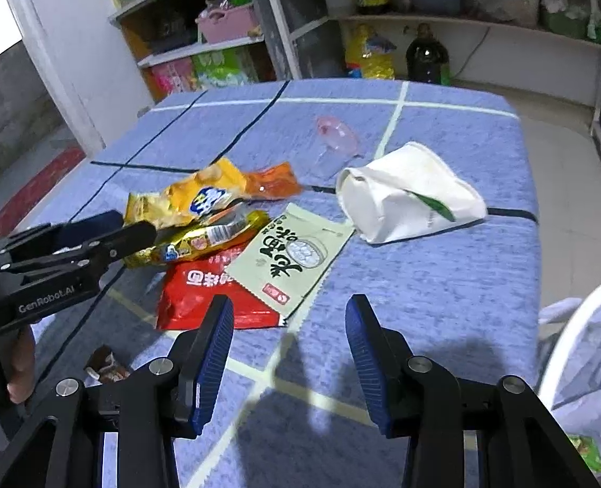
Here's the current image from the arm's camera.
Question: Which is at a greater distance from the camera, pixel x=126, y=264 or pixel x=546, y=252?
Answer: pixel x=546, y=252

Question: Am I right that pixel x=492, y=0 is closer to the camera than pixel x=471, y=288, or not? Return a boolean.
Answer: false

Question: Say which is nearer to the lens: pixel x=413, y=1 or pixel x=118, y=52.
Answer: pixel x=413, y=1

Question: Depth estimate for pixel x=240, y=436, please. Round it.
Answer: 15 centimeters

Question: Pixel x=471, y=288 from pixel x=413, y=1, distance? Round it.
Answer: 100 centimeters

